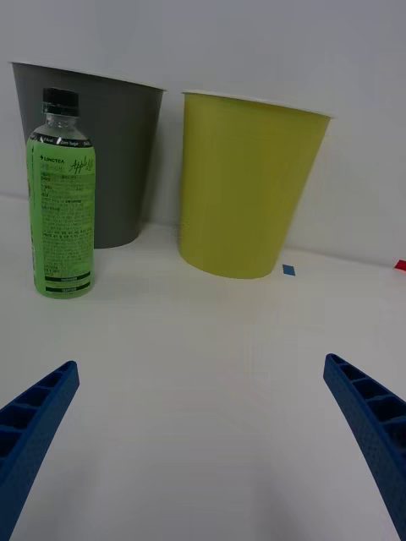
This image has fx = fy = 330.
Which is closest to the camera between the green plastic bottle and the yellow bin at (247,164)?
The green plastic bottle
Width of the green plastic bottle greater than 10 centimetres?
No
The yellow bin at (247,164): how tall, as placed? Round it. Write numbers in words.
Twenty-two centimetres
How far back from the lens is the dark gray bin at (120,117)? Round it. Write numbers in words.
Forty-one centimetres
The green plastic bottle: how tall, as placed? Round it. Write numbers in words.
Twenty centimetres
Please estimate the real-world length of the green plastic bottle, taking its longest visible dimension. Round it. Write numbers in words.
Twenty centimetres
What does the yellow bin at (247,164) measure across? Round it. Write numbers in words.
Sixteen centimetres
